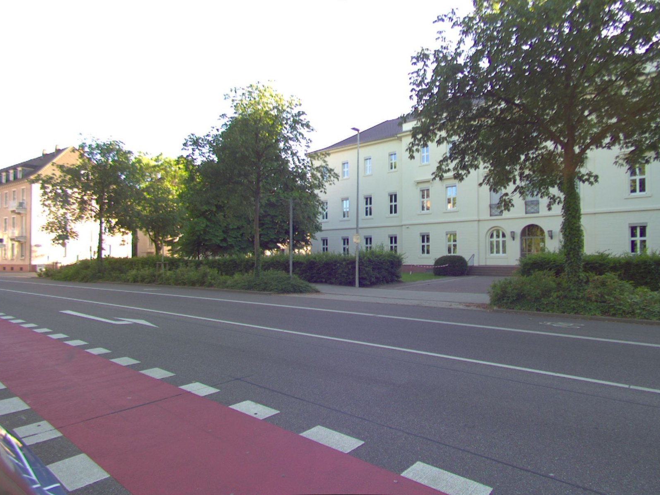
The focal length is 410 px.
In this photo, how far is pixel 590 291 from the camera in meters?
10.8

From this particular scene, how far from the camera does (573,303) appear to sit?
432 inches

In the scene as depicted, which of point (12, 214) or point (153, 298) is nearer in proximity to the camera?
point (153, 298)

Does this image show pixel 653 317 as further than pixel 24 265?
No

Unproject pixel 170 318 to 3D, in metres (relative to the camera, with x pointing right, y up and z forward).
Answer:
(-3.94, -1.70, 10.34)

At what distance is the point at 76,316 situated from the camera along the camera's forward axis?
1083 cm

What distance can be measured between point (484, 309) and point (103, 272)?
27.7 metres

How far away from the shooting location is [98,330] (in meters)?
8.61

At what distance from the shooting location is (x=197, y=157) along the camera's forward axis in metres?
20.9

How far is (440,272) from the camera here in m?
30.4

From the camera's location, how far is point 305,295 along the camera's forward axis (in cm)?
1870

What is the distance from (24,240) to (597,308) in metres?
61.9

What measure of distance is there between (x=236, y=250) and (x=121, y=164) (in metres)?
10.9

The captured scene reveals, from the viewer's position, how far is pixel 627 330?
8.45 metres

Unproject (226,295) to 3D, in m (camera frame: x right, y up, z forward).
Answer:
(-4.60, -2.09, 18.52)

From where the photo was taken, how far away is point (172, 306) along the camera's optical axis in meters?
13.0

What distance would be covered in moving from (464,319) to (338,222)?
114ft

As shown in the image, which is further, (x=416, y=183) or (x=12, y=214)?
(x=12, y=214)

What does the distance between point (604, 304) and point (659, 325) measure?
1505 millimetres

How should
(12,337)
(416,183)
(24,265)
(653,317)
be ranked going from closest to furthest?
(12,337), (653,317), (416,183), (24,265)

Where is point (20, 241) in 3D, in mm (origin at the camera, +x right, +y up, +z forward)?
(-38338, 765, 52475)

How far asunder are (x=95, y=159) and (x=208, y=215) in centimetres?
871

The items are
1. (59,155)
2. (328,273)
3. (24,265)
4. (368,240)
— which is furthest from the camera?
(59,155)
